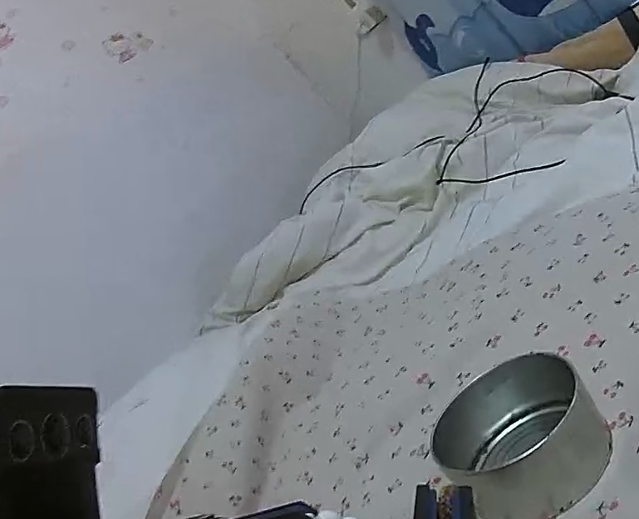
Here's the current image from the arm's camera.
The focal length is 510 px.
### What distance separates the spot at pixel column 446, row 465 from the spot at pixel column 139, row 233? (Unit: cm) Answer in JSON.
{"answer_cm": 88.9}

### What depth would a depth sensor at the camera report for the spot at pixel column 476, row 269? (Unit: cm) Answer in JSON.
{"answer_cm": 58.9}

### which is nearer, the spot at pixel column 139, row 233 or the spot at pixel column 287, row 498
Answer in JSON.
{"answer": "spot at pixel column 287, row 498"}

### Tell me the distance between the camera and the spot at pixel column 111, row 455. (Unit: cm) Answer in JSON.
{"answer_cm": 61.5}

